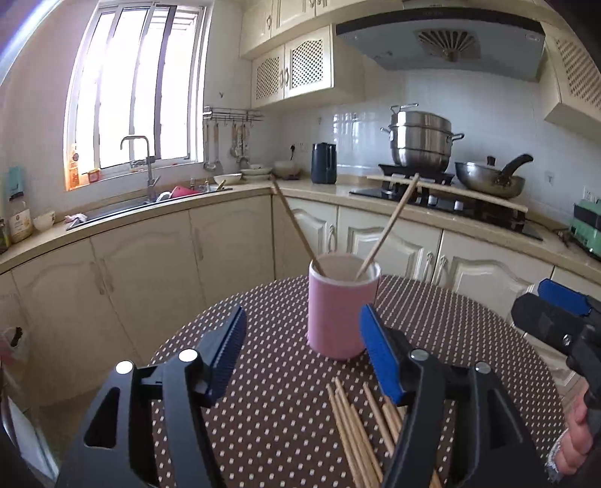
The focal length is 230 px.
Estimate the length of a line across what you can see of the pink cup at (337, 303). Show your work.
Physical size ≈ 13.6 cm
Edge pixels: (326, 356), (348, 253)
Size in pixels = √((348 − 326)² + (356 − 253)²) = 105 px
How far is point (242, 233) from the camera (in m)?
1.090
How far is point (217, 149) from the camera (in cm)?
141.7
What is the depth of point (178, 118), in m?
1.222
